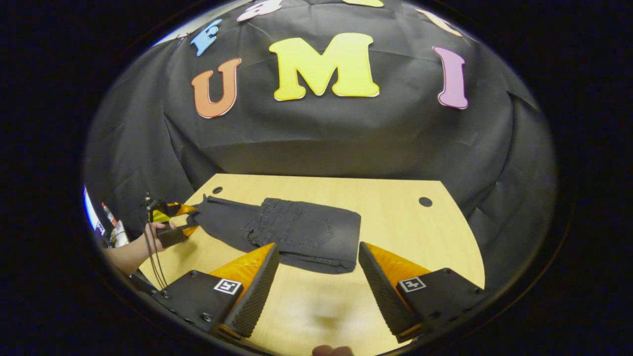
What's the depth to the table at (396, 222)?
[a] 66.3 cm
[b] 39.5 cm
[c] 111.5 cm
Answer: [b]
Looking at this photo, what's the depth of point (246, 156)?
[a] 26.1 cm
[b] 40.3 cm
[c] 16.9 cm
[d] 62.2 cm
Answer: [d]
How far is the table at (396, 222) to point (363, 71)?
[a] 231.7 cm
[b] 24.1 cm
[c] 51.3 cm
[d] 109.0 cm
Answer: [c]
